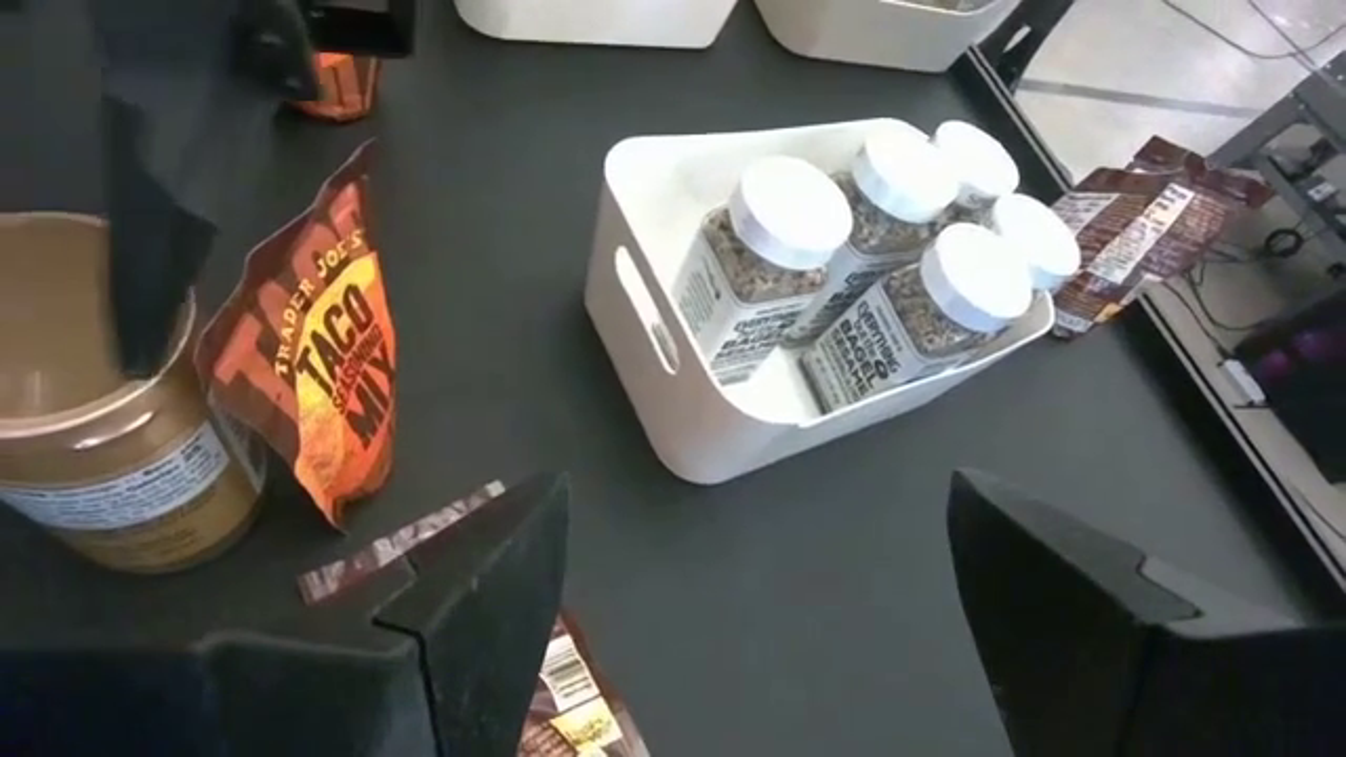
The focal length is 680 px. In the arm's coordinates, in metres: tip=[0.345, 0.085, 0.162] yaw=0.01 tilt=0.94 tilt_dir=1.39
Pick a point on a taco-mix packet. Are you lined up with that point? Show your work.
Taco-mix packet: pixel (318, 379)
Going straight down, the gripper lands at: (587, 667)
Gap right in the image ≈ -0.093 m
Gap up in the image ≈ 0.059 m
Image right, in the arm's axes = (cos(yaw), sin(yaw)) = (cos(0.01), sin(0.01)) = (1.000, 0.010)
Image up, in the arm's axes = (-sin(yaw), cos(yaw)) = (-0.010, 1.000)
Move = gap right × image right + gap up × image up = -0.093 × (1.000, 0.010) + 0.059 × (-0.010, 1.000) = (-0.094, 0.058) m
New position = tip + move = (0.345, 0.085) + (-0.094, 0.058) = (0.251, 0.143) m
Length of the move = √((-0.094)² + 0.058²) = 0.110 m
Lined up (within 0.02 m)? 0.110 ≥ 0.02, so no
